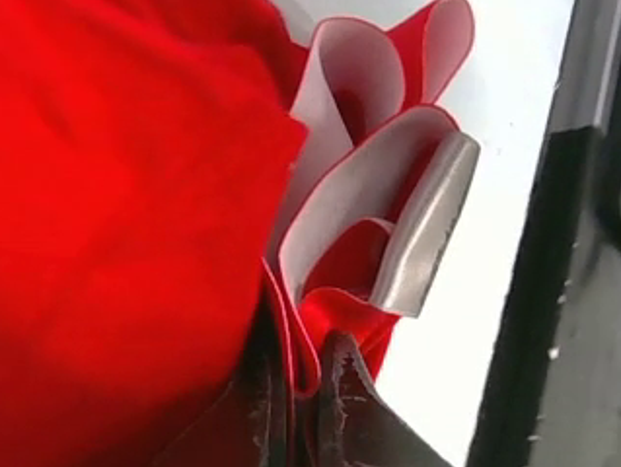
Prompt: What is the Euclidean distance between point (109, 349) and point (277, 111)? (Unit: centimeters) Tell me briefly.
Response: Just about 5.4 centimetres.

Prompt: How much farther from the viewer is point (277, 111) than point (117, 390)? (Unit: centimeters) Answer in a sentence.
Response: I'd say 2.3 centimetres.

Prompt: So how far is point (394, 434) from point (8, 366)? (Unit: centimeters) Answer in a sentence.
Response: I get 6.2 centimetres.

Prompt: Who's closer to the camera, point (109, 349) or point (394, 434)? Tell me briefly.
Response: point (394, 434)

